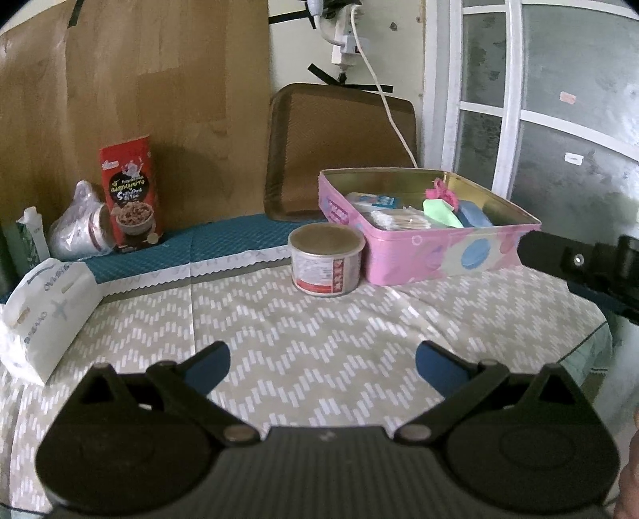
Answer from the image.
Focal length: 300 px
Ranking the white packet near (372,199) and the bare chevron tablecloth near (320,319) by depth, the farther comes out as the white packet.
Ranking the point at (256,149) and the pink tin box near (423,255) by depth, the farther comes out as the point at (256,149).
Ranking the point at (536,304) and the point at (191,86) by depth, the farther comes out as the point at (191,86).
Ranking the point at (478,214) and the point at (224,393) by depth, the farther comes out as the point at (478,214).
Ranking the point at (145,339) and the point at (560,243) by depth, the farther comes out as the point at (145,339).
